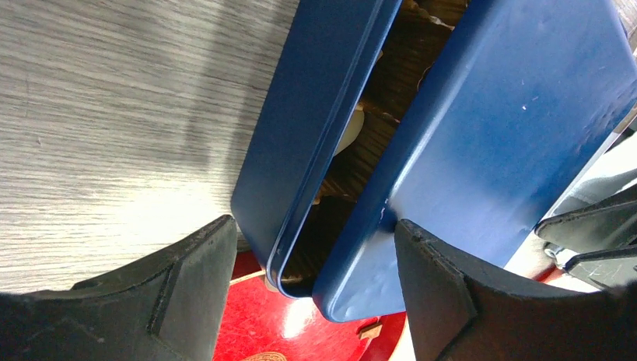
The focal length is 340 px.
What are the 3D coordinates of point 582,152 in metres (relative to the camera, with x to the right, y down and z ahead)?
(0.175, -0.018, 0.219)

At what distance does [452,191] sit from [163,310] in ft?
0.420

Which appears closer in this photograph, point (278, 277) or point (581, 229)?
point (278, 277)

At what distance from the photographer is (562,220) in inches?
9.39

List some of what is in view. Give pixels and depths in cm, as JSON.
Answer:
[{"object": "flat blue metal tin", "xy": [488, 132], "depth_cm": 14.6}]

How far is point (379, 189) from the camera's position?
0.437 ft

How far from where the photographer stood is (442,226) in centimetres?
16.9

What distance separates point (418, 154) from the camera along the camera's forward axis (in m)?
0.129

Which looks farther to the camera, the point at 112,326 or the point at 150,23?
the point at 150,23

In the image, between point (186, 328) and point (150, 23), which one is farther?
point (150, 23)

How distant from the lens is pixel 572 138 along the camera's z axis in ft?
0.650

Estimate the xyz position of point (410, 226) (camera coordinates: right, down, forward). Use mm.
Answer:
(35, 17, 127)

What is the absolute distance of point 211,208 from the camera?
0.180 meters

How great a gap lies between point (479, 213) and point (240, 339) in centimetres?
18.4

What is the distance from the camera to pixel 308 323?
277mm

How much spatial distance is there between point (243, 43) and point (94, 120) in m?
0.068

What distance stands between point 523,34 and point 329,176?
3.91 inches

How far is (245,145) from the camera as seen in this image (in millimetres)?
171
